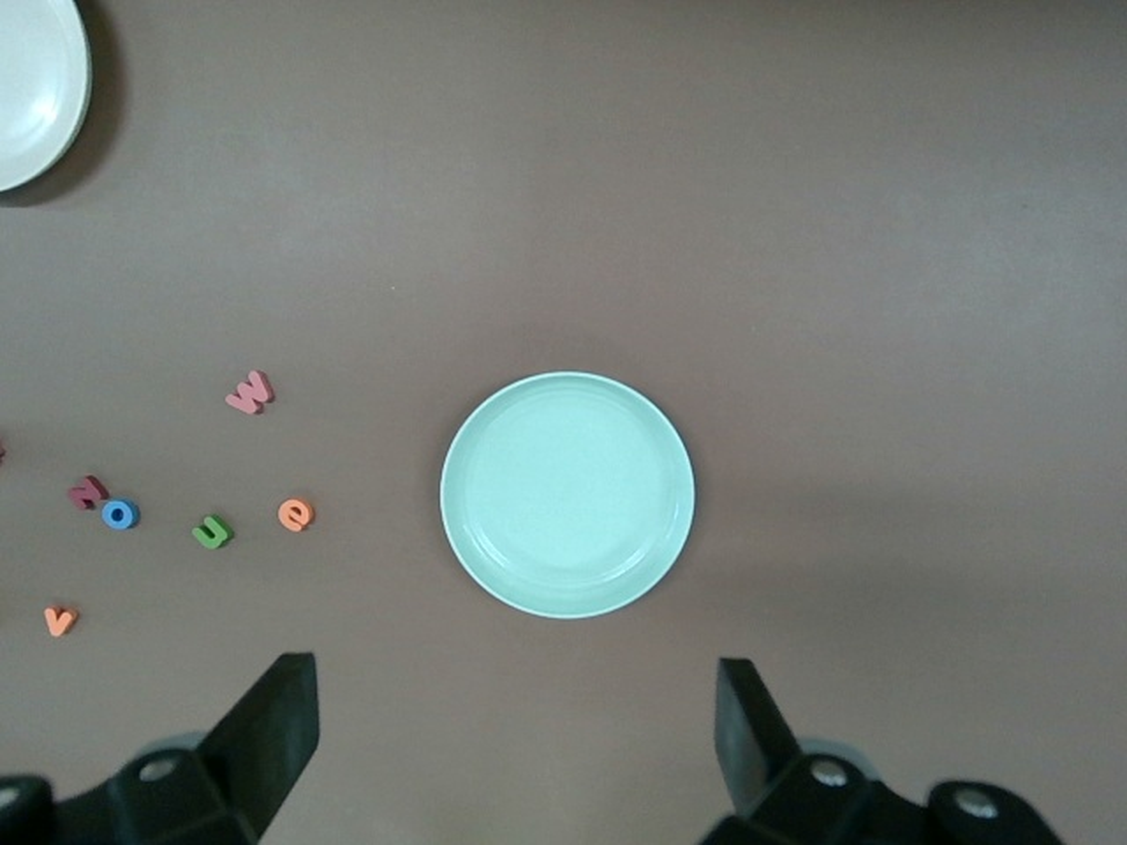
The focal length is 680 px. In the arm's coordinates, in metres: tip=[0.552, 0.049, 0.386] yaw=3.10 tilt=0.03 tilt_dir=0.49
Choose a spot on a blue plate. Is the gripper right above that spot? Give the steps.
Blue plate: at (569, 493)
Where the gripper would land: (563, 437)
Error right in the image ~ 0.005 m
Error up in the image ~ -0.047 m
Image right, in the arm's axes = (cos(yaw), sin(yaw)) = (cos(3.10), sin(3.10)) = (-0.999, 0.042)
Image up, in the arm's axes = (-sin(yaw), cos(yaw)) = (-0.042, -0.999)
Move = error right * image right + error up * image up = 0.005 * (-0.999, 0.042) + (-0.047) * (-0.042, -0.999) = (-0.003, 0.047) m
Target = tip + move = (0.552, 0.049) + (-0.003, 0.047) = (0.549, 0.096) m
Length of the move = sqrt((-0.003)**2 + 0.047**2) = 0.047 m
Lined up (within 0.02 m)? 0.047 >= 0.02, so no
